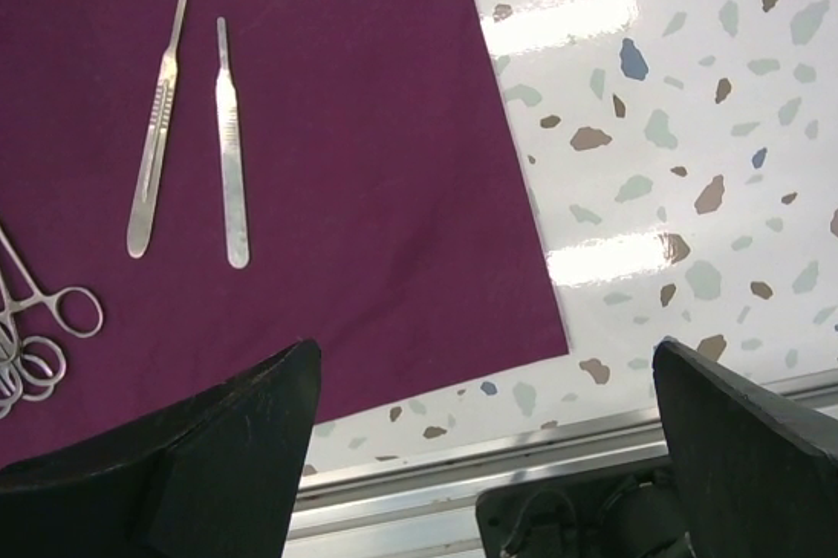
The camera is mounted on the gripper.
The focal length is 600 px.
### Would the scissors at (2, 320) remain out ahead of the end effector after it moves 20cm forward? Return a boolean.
false

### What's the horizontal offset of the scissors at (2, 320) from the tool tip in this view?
left by 10.5in

